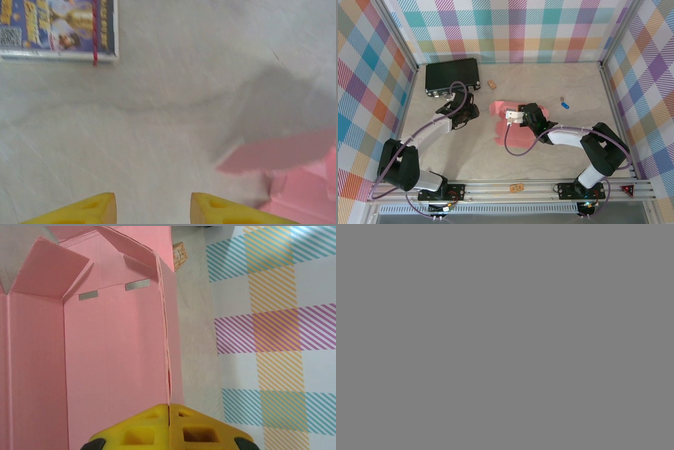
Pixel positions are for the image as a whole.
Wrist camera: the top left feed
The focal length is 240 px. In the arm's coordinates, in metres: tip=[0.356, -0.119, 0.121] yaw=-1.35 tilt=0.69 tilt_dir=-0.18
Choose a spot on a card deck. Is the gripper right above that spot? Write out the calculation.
Card deck: at (55, 19)
Where the gripper would land: (113, 181)
Error right in the image ≈ -0.048 m
Error up in the image ≈ 0.118 m
Image right, in the arm's axes = (cos(yaw), sin(yaw)) = (cos(-1.35), sin(-1.35)) = (0.219, -0.976)
Image up, in the arm's axes = (-sin(yaw), cos(yaw)) = (0.976, 0.219)
Move = error right × image right + error up × image up = -0.048 × (0.219, -0.976) + 0.118 × (0.976, 0.219) = (0.105, 0.073) m
New position = tip + move = (0.356, -0.119) + (0.105, 0.073) = (0.461, -0.046) m
Distance to move = √(0.105² + 0.073²) = 0.128 m
Lined up (within 0.02 m)? 0.128 ≥ 0.02, so no
